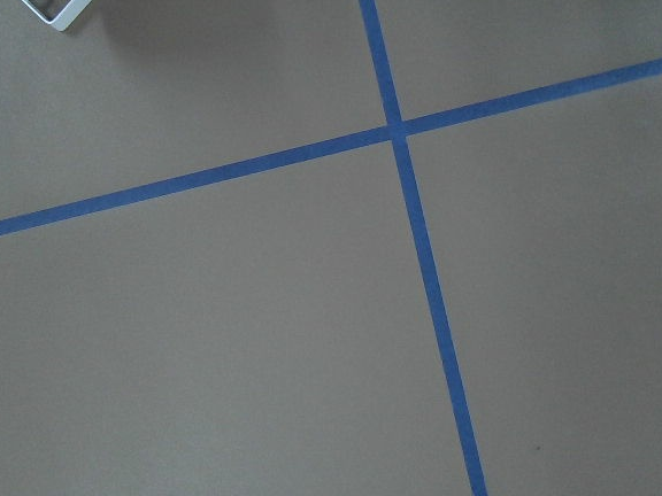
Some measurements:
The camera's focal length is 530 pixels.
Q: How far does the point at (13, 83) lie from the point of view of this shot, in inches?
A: 14.3 in
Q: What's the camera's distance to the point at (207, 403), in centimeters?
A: 36.7 cm
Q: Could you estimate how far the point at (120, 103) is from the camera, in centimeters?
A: 36.1 cm
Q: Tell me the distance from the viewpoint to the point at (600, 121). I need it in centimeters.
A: 34.9 cm
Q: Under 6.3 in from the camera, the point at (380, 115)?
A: no
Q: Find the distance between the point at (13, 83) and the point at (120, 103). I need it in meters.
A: 0.077 m
